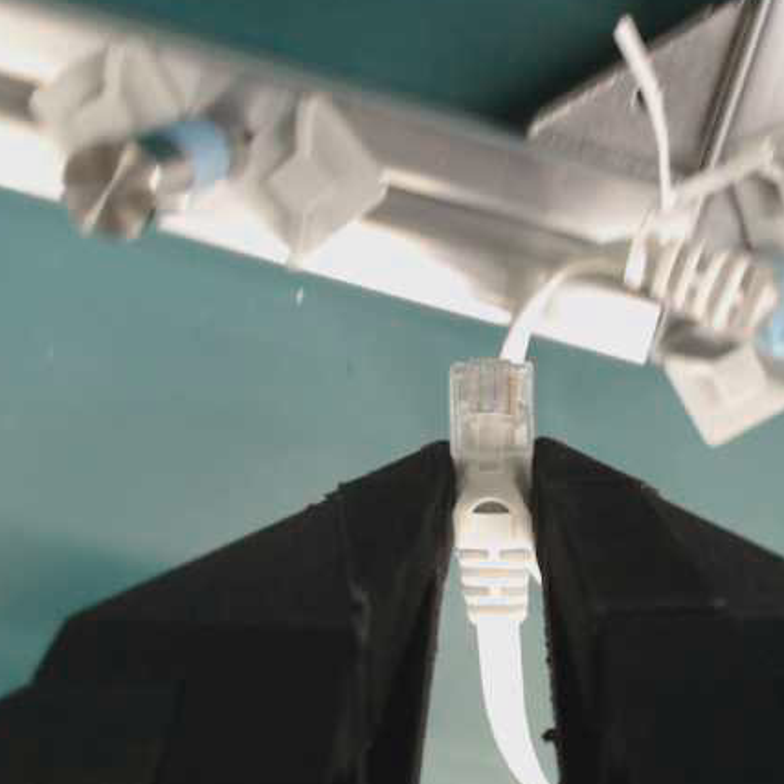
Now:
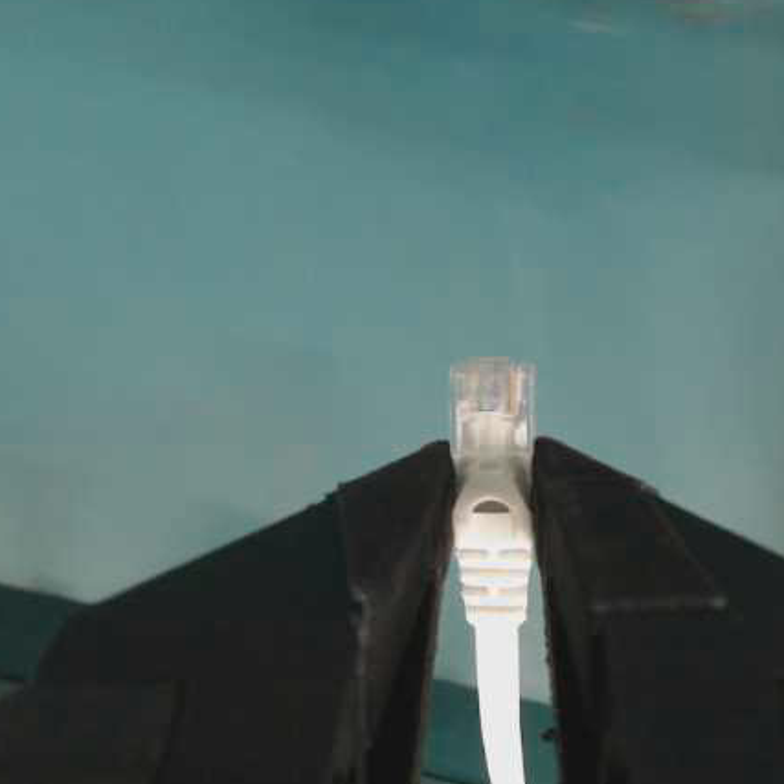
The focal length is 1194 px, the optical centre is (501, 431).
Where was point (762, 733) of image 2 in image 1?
on the gripper
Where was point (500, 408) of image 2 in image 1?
moved
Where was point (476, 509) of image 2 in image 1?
moved
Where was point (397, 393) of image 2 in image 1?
out of view
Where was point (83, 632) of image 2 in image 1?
on the gripper
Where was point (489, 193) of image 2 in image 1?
out of view
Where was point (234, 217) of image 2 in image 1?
out of view
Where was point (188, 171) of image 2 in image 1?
out of view
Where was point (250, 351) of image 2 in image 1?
out of view
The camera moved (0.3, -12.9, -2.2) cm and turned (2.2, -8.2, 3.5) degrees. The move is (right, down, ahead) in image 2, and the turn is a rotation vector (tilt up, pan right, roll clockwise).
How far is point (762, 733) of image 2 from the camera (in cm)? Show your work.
Same point in image 1: it moves with the camera, so can't triangulate
Estimated depth ≈ 7.4 cm
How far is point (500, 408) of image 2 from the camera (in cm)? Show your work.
Same point in image 1: it moved, so can't triangulate
Estimated depth ≈ 15.5 cm
